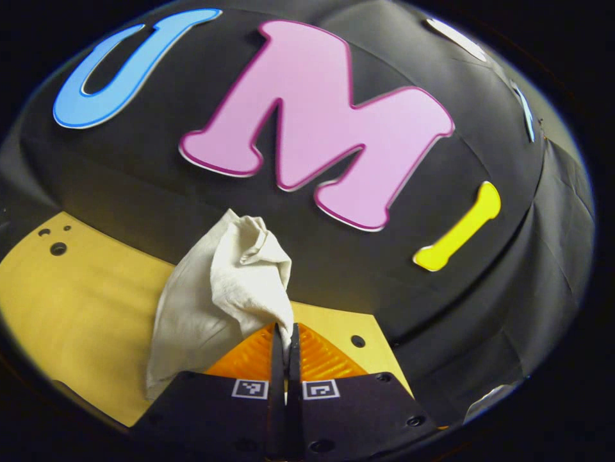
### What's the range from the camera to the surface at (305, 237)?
That's 348mm.

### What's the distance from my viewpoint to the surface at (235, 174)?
Looks like 256mm.

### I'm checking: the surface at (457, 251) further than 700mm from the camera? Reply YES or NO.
NO

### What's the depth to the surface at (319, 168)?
Close to 268mm.

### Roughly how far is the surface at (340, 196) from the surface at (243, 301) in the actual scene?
The distance is about 224mm.

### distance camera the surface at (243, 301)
It's 132mm away.

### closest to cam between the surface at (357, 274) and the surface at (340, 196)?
Should be the surface at (340, 196).

